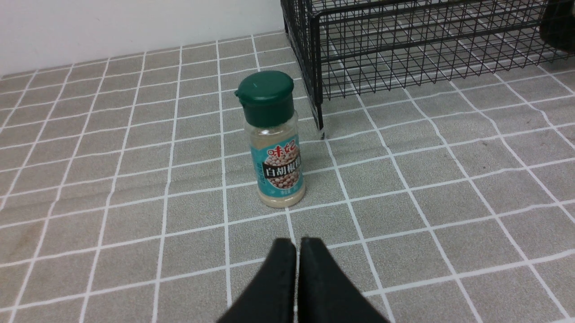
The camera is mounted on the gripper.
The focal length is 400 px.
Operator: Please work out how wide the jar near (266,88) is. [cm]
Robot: 3.4 centimeters.
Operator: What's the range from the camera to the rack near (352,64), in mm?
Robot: 467 millimeters.
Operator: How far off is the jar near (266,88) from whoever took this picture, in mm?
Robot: 256 millimeters.
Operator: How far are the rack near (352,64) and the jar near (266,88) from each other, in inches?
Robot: 9.4 inches.
